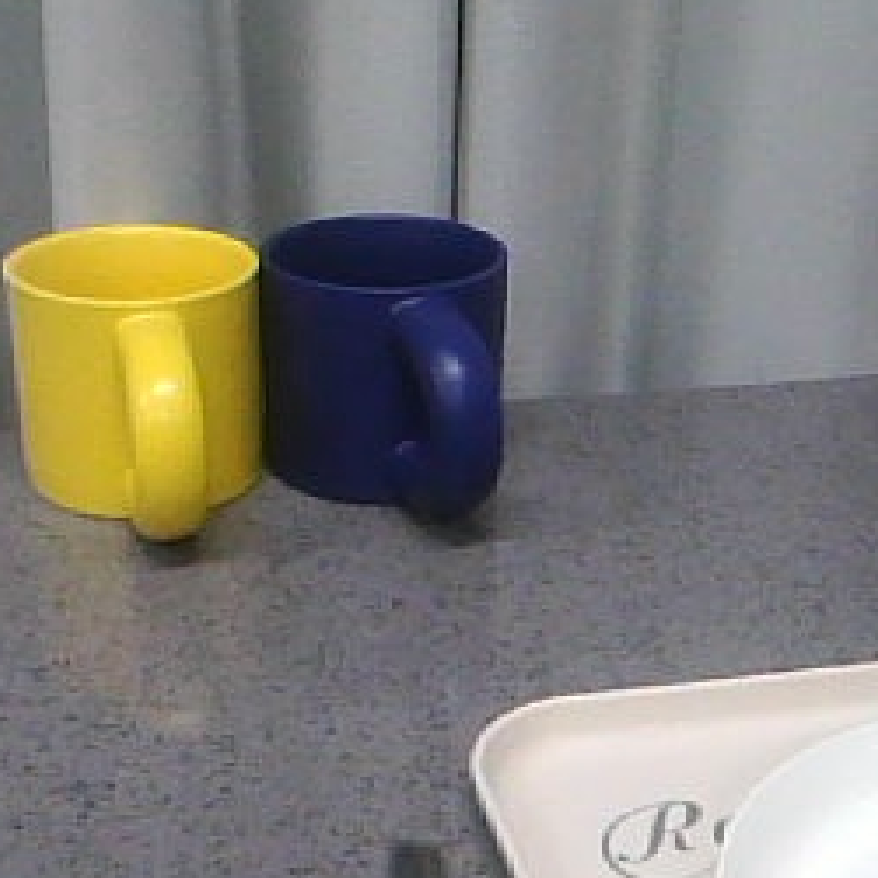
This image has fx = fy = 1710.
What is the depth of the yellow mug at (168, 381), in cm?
59.6
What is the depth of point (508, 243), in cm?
65.9
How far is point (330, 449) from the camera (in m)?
0.607
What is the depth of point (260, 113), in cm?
65.1
